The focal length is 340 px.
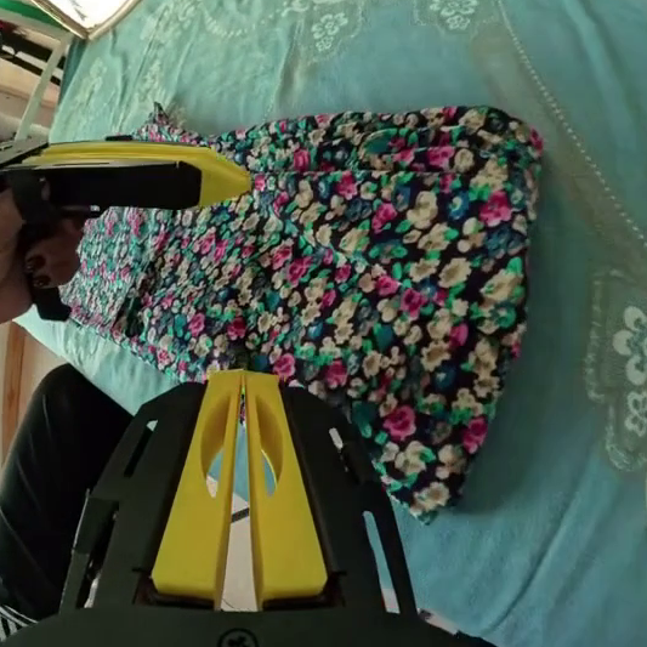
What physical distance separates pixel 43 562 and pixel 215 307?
1.158 feet

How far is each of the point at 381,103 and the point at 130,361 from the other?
12.74 inches

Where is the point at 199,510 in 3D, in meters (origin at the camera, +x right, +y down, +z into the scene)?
(-0.025, 0.040, 0.063)

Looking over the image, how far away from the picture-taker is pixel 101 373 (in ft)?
1.121

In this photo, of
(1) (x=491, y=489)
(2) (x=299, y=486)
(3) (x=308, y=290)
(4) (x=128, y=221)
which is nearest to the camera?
(2) (x=299, y=486)

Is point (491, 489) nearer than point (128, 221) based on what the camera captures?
Yes

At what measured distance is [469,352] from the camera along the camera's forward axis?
0.159 meters

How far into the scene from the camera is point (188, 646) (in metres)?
0.033

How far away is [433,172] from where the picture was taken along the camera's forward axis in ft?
0.598

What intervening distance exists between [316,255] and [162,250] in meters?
0.165

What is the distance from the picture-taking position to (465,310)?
164 millimetres

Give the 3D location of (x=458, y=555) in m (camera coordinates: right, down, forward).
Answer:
(0.077, 0.112, 0.146)

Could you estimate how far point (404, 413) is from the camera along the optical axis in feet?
0.550

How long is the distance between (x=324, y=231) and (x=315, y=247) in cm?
1.2

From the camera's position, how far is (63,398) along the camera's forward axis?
0.351 metres

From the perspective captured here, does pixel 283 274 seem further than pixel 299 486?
Yes

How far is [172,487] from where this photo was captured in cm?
6.6

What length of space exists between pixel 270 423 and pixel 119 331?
252 mm

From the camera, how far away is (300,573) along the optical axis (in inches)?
2.18

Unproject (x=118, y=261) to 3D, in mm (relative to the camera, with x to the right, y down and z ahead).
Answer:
(-235, -82, 353)

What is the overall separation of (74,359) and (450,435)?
0.471m

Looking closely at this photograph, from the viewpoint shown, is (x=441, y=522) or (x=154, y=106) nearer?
(x=441, y=522)

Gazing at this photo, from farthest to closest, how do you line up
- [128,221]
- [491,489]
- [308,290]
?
[128,221] > [308,290] > [491,489]
